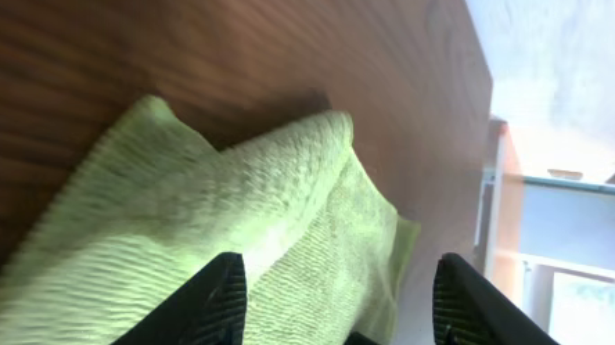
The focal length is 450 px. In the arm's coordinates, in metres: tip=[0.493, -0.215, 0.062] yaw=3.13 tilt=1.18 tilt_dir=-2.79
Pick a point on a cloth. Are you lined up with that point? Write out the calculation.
Cloth: at (164, 202)
Going straight down, the gripper lands at: (112, 226)
Error right in the image: about 0.015 m
Error up in the image: about 0.003 m
Image right, in the arm's axes = (cos(yaw), sin(yaw)) = (cos(3.13), sin(3.13)) = (-1.000, 0.012)
Image up, in the arm's axes = (-sin(yaw), cos(yaw)) = (-0.012, -1.000)
Move = error right * image right + error up * image up = 0.015 * (-1.000, 0.012) + 0.003 * (-0.012, -1.000) = (-0.015, -0.003) m
Goal = tip + move = (0.493, -0.215) + (-0.015, -0.003) = (0.478, -0.218) m
Distance to move = sqrt((-0.015)^2 + (-0.003)^2) = 0.015 m
Lined up (within 0.02 m)? 0.015 < 0.02, so yes
